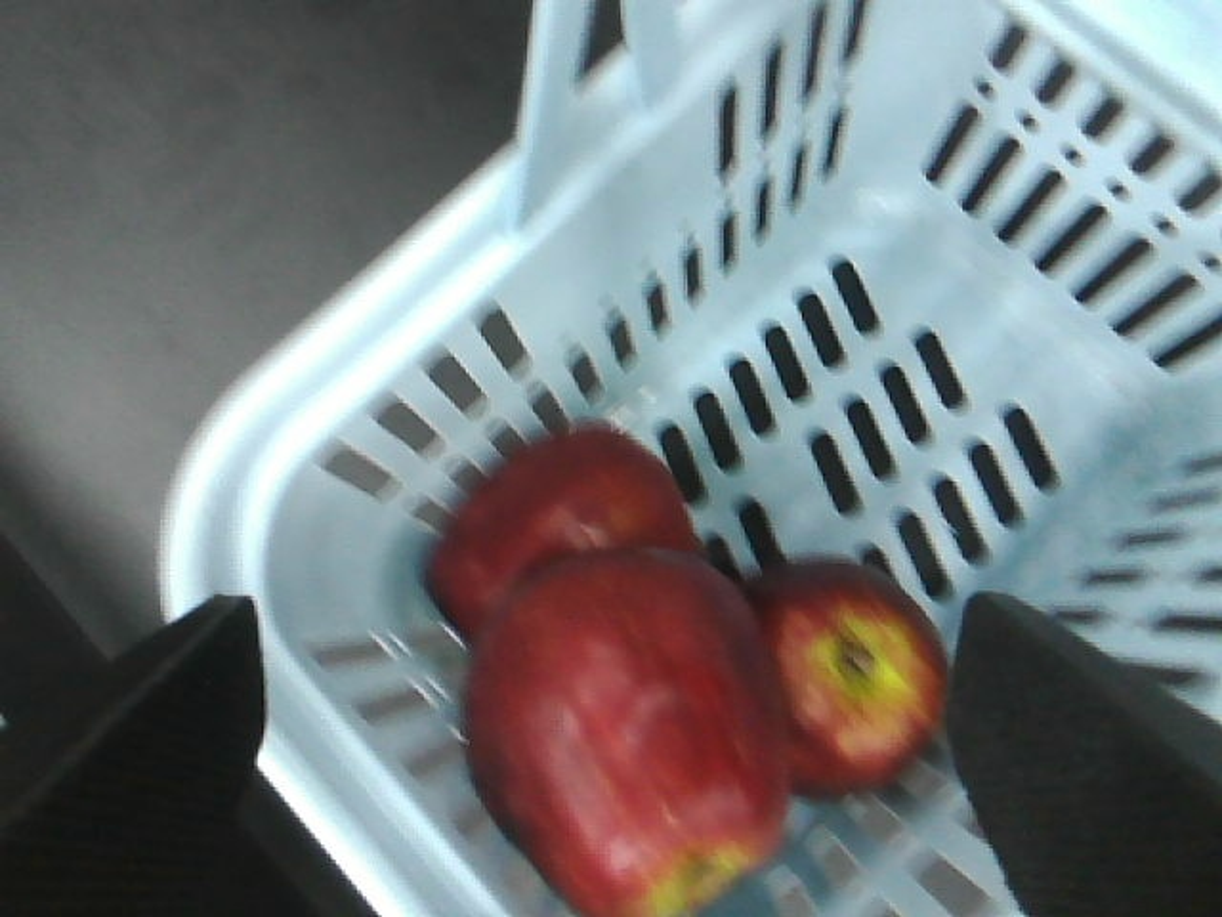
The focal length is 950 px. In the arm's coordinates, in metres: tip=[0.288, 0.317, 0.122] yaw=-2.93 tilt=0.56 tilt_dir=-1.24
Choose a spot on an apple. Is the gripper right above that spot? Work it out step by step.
Apple: at (625, 702)
Where the gripper would land: (632, 639)
Gap right in the image ≈ -0.001 m
Gap up in the image ≈ -0.013 m
Image right, in the arm's axes = (cos(yaw), sin(yaw)) = (cos(-2.93), sin(-2.93)) = (-0.978, -0.210)
Image up, in the arm's axes = (-sin(yaw), cos(yaw)) = (0.210, -0.978)
Move = gap right * image right + gap up * image up = -0.001 * (-0.978, -0.210) + (-0.013) * (0.210, -0.978) = (-0.002, 0.013) m
Goal = tip + move = (0.288, 0.317) + (-0.002, 0.013) = (0.286, 0.330) m
Distance to move = sqrt((-0.002)^2 + 0.013^2) = 0.013 m
Lined up (within 0.02 m)? 0.013 < 0.02, so yes
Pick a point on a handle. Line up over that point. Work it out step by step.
Handle: at (659, 62)
Where the gripper would land: (632, 639)
Gap right in the image ≈ 0.006 m
Gap up in the image ≈ 0.126 m
Image right, in the arm's axes = (cos(yaw), sin(yaw)) = (cos(-2.93), sin(-2.93)) = (-0.978, -0.210)
Image up, in the arm's axes = (-sin(yaw), cos(yaw)) = (0.210, -0.978)
Move = gap right * image right + gap up * image up = 0.006 * (-0.978, -0.210) + 0.126 * (0.210, -0.978) = (0.021, -0.124) m
Goal = tip + move = (0.288, 0.317) + (0.021, -0.124) = (0.309, 0.193) m
Distance to move = sqrt(0.021^2 + (-0.124)^2) = 0.126 m
Lined up to begin with (within 0.02 m)? 0.126 >= 0.02, so no
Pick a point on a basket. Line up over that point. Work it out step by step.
Basket: at (871, 256)
Where the gripper would land: (632, 639)
Gap right in the image ≈ 0.084 m
Gap up in the image ≈ 0.137 m
Image right, in the arm's axes = (cos(yaw), sin(yaw)) = (cos(-2.93), sin(-2.93)) = (-0.978, -0.210)
Image up, in the arm's axes = (-sin(yaw), cos(yaw)) = (0.210, -0.978)
Move = gap right * image right + gap up * image up = 0.084 * (-0.978, -0.210) + 0.137 * (0.210, -0.978) = (-0.053, -0.152) m
Goal = tip + move = (0.288, 0.317) + (-0.053, -0.152) = (0.235, 0.165) m
Distance to move = sqrt((-0.053)^2 + (-0.152)^2) = 0.161 m
Lined up to begin with (within 0.02 m)? 0.161 >= 0.02, so no
